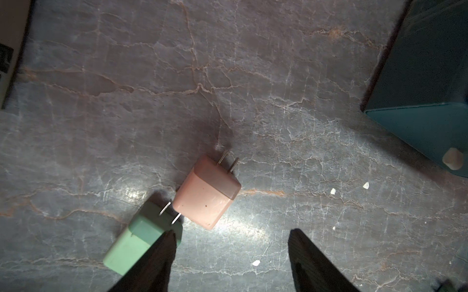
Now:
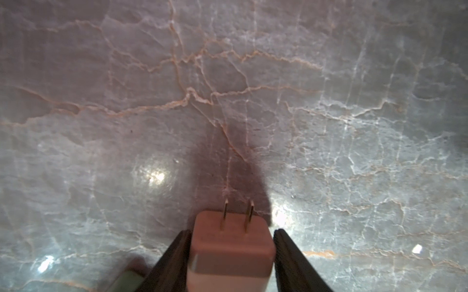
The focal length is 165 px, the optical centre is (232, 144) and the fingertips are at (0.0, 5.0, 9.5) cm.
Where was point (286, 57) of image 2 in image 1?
[251, 72]
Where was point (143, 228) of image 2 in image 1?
[163, 170]
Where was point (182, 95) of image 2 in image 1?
[195, 86]
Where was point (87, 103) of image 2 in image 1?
[138, 86]
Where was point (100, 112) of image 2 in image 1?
[145, 92]
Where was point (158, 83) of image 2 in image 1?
[182, 79]
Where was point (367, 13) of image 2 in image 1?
[289, 54]
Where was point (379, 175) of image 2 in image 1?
[305, 141]
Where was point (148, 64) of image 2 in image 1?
[177, 68]
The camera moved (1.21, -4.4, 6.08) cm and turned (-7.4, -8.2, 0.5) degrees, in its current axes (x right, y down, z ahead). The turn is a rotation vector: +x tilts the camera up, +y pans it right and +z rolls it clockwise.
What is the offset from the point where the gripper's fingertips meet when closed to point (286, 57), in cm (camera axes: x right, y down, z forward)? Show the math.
Match in image 1: (251, 72)
Lens distortion: small, but non-square pixels can throw off triangulation
Depth ≈ 8.2 cm
Right of the camera ≈ 2.7 cm
Down from the camera ≈ -4.1 cm
Offset = (right, down, depth) - fingertips = (2.7, -4.1, 8.2) - (0.0, 5.0, 9.5) = (2.7, -9.1, -1.3) cm
Would closing now pinch that exact spot? no
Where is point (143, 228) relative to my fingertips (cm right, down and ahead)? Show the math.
Match in image 1: (163, 170)
Lens distortion: small
Without the rotation = (163, 170) rotated by (7.4, 8.2, -0.5) degrees = (190, 148)
Shift in y = 148 - 228 = -80 px
Pixels from centre = 148 - 144 = 4 px
Depth = (focal length · move down - pixels from centre · move ahead) / shift = (165 · (-4.4) - 4 · 6.08) / (-80) = (-726 - 24.32) / (-80) = -750.32 / (-80) = 9.4 cm
Right of the camera ≈ -5.0 cm
Down from the camera ≈ 4.5 cm
Offset = (right, down, depth) - fingertips = (-5.0, 4.5, 9.4) - (0.0, 5.0, 9.5) = (-5.0, -0.5, -0.1) cm
Would closing now pinch that exact spot? no
